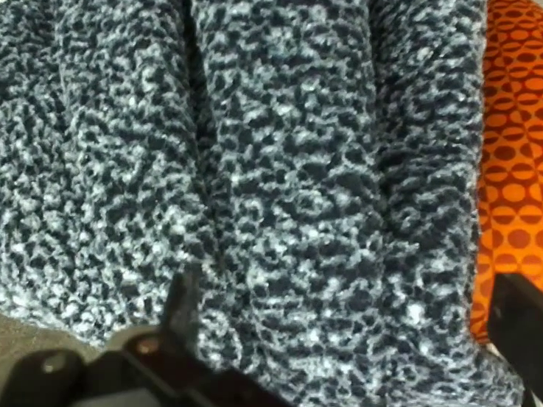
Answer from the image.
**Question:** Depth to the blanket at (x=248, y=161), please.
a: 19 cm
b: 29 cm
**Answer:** b

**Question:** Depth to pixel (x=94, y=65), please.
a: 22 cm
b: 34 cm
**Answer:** b

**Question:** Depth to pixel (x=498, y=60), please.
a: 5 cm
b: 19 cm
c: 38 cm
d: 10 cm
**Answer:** c

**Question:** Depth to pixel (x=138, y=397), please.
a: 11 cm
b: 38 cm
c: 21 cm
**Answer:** a

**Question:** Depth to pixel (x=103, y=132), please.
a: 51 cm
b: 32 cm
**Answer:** b

